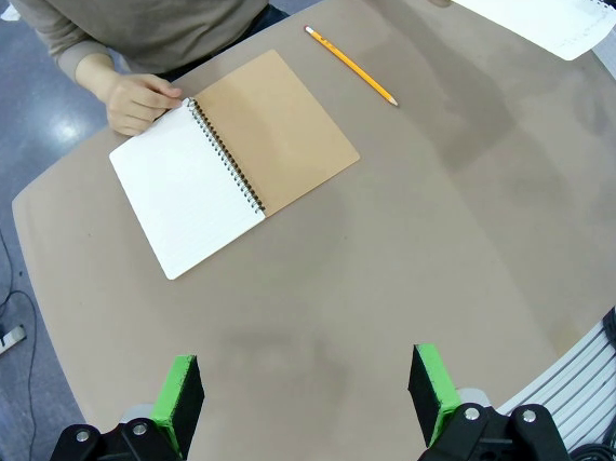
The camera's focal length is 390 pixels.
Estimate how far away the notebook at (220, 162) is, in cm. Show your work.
True size ≈ 27.6 cm
Edges: (138, 216), (315, 101)
Apparent size = √((315 − 138)² + (216 − 101)²) = 211 px
Depth = focal length × true size / apparent size = 390 × 27.6 / 211 = 51.0 cm
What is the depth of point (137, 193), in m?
0.501
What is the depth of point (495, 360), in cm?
38.5
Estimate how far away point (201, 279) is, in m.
0.466
